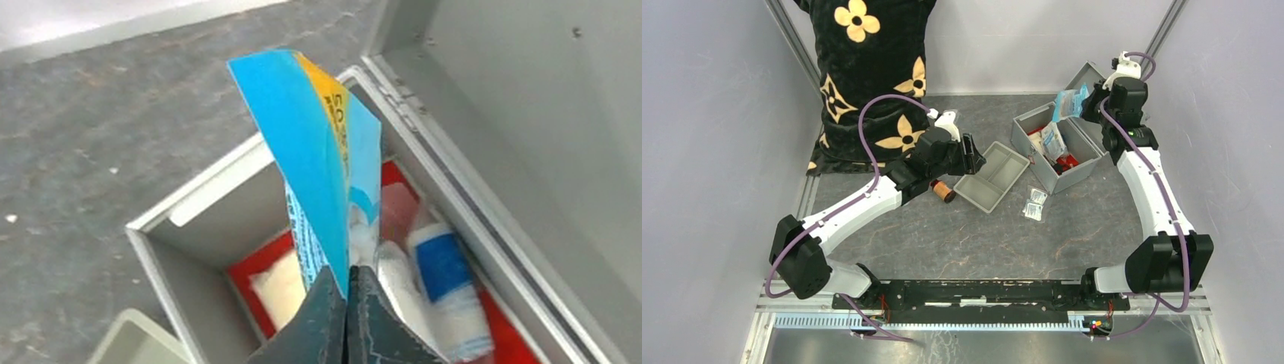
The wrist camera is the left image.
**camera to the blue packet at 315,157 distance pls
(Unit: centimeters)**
Approximately 12.8 cm.

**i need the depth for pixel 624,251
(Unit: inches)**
11.5 in or so.

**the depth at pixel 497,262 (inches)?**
It's about 11.9 in away.

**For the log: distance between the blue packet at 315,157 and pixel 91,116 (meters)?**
My estimate is 0.476 m.

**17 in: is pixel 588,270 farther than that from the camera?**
No.

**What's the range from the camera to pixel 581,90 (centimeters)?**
28.4 cm or so.

